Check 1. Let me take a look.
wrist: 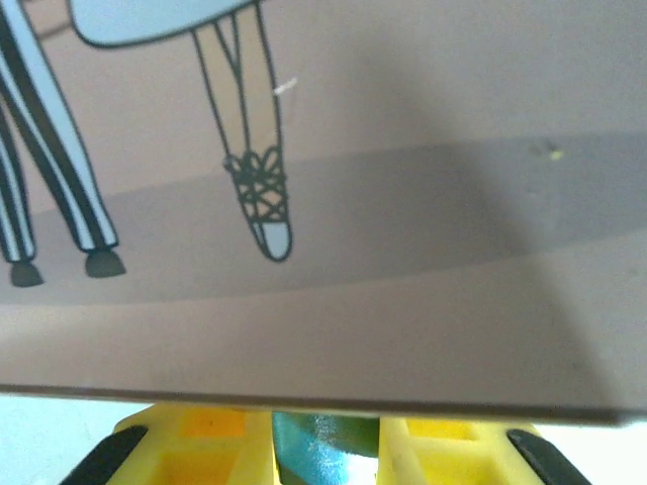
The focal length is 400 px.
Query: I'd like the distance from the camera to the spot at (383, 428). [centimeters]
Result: around 6.5 cm
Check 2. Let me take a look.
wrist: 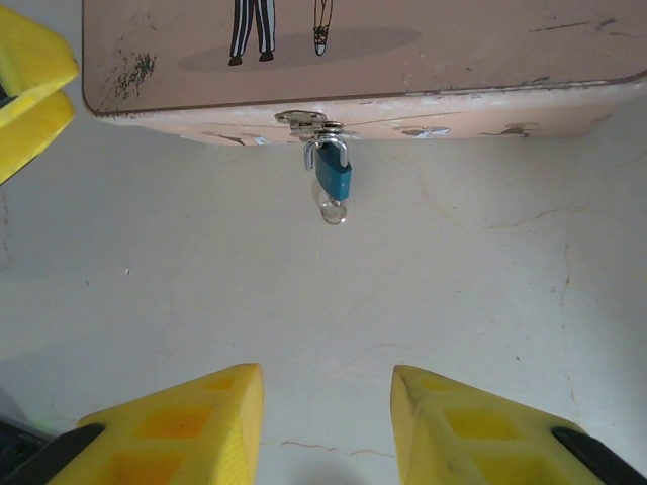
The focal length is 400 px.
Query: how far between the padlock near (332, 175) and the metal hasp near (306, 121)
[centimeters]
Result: around 4.2 cm
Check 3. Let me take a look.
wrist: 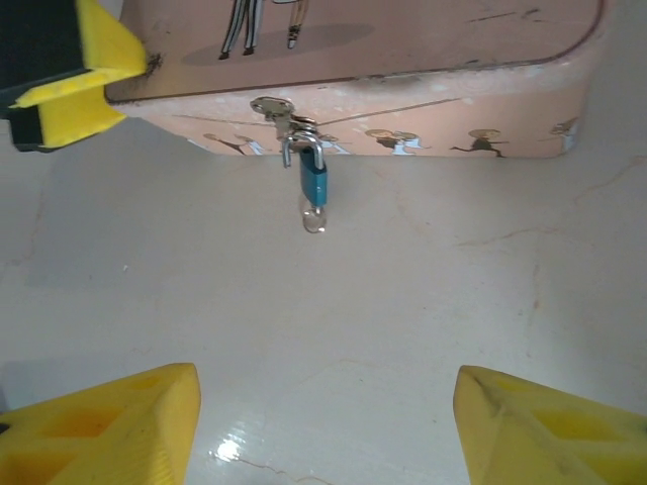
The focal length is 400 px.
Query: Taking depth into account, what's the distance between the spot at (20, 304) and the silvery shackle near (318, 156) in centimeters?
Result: around 38.5 cm
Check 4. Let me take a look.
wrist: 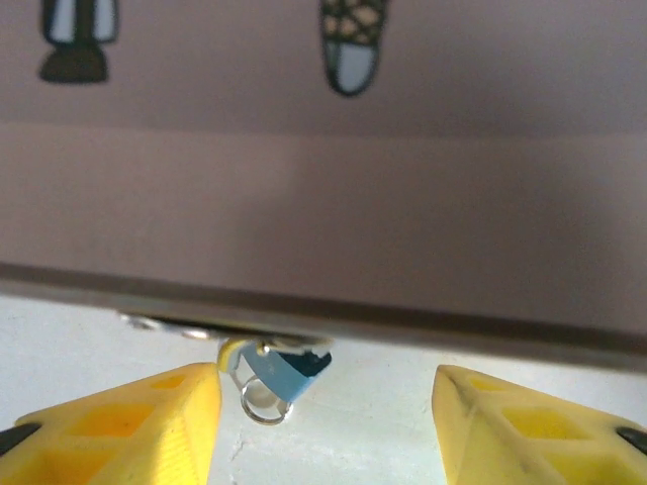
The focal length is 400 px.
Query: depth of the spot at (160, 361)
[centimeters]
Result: around 12.3 cm
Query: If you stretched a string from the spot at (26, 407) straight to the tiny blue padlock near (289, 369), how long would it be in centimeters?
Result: around 10.5 cm
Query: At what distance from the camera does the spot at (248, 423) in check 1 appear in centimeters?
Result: around 6.5 cm
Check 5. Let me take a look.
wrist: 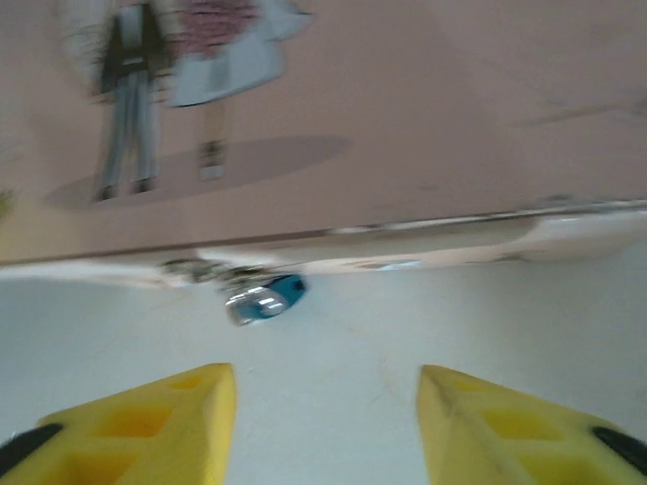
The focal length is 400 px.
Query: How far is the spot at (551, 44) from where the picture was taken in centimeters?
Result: around 7.2 cm
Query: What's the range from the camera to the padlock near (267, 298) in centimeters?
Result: around 16.4 cm
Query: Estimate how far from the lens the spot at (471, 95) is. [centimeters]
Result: around 7.7 cm
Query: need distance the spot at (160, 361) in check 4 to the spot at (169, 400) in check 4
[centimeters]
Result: around 5.6 cm
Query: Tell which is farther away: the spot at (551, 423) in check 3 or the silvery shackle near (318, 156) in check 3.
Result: the silvery shackle near (318, 156) in check 3
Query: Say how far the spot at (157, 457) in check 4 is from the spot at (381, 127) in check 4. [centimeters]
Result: around 6.2 cm
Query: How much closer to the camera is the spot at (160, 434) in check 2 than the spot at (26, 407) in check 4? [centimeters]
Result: 5.9 cm
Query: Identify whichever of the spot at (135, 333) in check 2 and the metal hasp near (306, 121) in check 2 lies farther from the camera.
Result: the spot at (135, 333) in check 2
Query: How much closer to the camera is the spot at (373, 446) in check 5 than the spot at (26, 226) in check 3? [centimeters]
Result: 27.1 cm
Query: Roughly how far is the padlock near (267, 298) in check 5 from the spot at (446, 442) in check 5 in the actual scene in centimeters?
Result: around 10.2 cm
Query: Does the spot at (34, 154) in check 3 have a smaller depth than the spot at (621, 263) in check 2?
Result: no
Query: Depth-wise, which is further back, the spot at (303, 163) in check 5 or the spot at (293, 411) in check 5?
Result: the spot at (293, 411) in check 5
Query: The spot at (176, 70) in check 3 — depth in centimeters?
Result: around 20.1 cm
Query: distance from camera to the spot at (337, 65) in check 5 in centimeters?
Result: around 9.0 cm
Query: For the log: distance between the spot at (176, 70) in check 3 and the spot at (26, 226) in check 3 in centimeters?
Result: around 34.1 cm
